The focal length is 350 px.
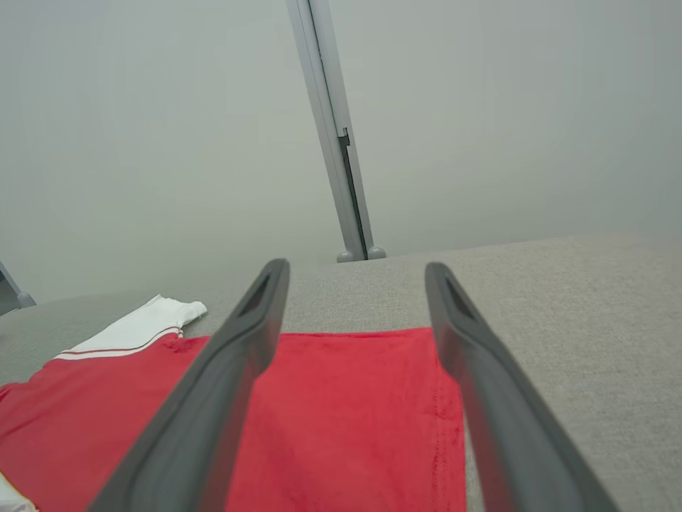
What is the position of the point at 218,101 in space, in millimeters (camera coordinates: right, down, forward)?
(-234, -296, 665)

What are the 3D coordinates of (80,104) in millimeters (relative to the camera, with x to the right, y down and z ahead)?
(-537, -312, 719)

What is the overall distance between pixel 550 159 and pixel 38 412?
2.574 ft

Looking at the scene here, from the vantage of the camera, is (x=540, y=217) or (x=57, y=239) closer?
(x=540, y=217)

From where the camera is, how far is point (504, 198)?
2.137ft

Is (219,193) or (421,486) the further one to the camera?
(219,193)

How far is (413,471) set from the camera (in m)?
0.20

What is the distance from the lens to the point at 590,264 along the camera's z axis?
0.34 m

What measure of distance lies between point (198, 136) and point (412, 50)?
17.40 inches

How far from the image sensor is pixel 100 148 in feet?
2.49

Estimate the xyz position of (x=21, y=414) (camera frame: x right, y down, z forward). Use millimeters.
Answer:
(-290, 144, 316)

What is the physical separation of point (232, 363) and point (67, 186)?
984mm

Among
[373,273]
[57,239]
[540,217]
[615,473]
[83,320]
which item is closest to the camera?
[615,473]

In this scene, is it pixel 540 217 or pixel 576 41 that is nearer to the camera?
pixel 576 41

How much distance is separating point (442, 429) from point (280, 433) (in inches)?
4.32

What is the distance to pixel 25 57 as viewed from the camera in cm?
69.2

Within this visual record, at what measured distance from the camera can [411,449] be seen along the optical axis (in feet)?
0.69

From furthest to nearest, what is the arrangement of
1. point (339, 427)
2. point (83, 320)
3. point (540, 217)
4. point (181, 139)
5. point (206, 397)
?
point (181, 139) → point (540, 217) → point (83, 320) → point (339, 427) → point (206, 397)

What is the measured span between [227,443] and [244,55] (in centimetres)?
69.7

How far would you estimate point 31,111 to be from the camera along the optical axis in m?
0.74

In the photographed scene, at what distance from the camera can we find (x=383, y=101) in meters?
0.61

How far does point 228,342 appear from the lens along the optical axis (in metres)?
0.08

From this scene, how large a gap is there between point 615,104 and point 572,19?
0.16 meters
